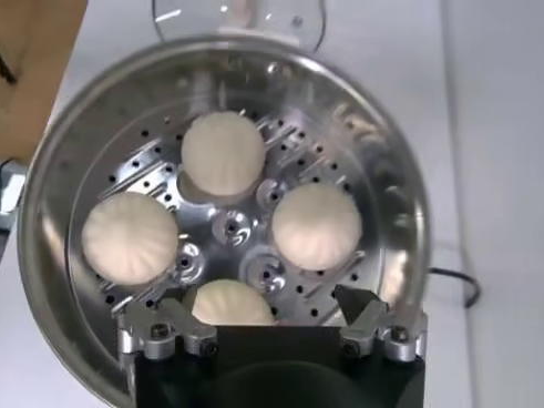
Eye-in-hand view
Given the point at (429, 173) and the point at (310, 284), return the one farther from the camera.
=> point at (429, 173)
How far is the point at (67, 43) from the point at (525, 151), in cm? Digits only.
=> 155.8
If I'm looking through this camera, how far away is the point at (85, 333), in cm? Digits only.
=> 27.2
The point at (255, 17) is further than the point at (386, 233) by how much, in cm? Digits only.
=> 27.3
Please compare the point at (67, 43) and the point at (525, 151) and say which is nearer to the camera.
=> point at (525, 151)
